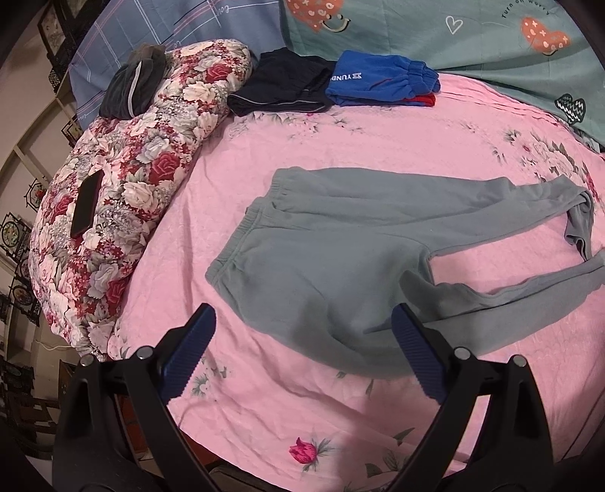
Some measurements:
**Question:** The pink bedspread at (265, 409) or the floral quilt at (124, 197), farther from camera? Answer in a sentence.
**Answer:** When the pink bedspread at (265, 409) and the floral quilt at (124, 197) are compared by camera distance, the farther is the floral quilt.

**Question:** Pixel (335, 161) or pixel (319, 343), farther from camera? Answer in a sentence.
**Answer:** When pixel (335, 161) and pixel (319, 343) are compared by camera distance, the farther is pixel (335, 161).

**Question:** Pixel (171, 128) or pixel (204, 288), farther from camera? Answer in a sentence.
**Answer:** When pixel (171, 128) and pixel (204, 288) are compared by camera distance, the farther is pixel (171, 128).

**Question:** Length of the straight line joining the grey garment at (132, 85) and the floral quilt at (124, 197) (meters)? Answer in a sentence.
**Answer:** From the grey garment at (132, 85) to the floral quilt at (124, 197) it is 0.30 m.

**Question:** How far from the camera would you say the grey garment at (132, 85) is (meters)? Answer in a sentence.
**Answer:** The grey garment at (132, 85) is at a depth of 0.33 m.

